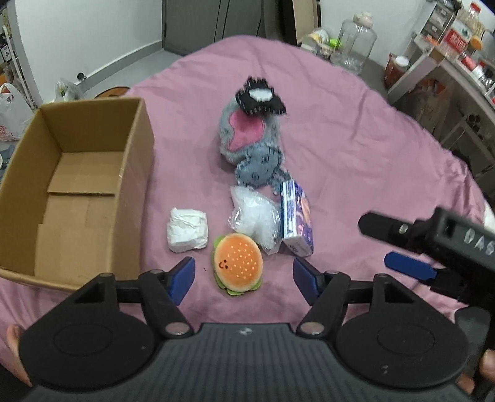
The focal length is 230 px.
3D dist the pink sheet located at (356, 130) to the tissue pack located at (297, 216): 267 millimetres
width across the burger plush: 48 millimetres
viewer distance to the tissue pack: 218 millimetres
